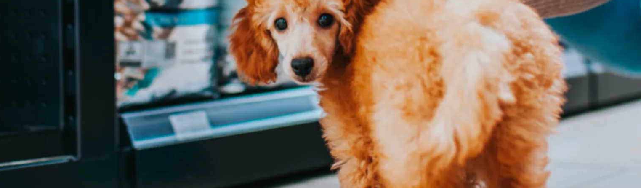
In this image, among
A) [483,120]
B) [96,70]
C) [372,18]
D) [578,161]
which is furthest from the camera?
[578,161]

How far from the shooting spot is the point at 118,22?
6.23 feet

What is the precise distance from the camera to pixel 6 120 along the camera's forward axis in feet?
6.01

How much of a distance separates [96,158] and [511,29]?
102 cm

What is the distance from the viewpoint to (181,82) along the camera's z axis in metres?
2.07

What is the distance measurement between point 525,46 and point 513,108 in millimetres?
70

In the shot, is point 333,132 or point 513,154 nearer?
point 513,154

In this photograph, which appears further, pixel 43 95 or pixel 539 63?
pixel 43 95

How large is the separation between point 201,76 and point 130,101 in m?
0.21

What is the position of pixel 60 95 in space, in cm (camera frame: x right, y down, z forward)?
(-49, 0, 176)

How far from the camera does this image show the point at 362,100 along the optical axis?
1175mm

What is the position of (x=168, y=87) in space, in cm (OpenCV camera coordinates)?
(-33, -1, 204)

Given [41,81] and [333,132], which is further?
[41,81]

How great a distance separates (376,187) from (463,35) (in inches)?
15.0

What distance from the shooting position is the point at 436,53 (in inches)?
40.9

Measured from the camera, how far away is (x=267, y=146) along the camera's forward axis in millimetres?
2190

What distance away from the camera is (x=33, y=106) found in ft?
5.91

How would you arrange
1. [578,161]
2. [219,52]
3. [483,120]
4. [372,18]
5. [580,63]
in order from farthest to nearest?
[580,63], [578,161], [219,52], [372,18], [483,120]

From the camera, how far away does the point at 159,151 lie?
193 centimetres

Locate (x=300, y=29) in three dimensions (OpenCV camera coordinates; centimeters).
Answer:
(-3, -8, 122)

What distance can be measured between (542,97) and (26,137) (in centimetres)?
100

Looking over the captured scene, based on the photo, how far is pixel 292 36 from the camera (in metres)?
1.22

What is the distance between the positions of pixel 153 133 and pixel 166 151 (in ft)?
0.15
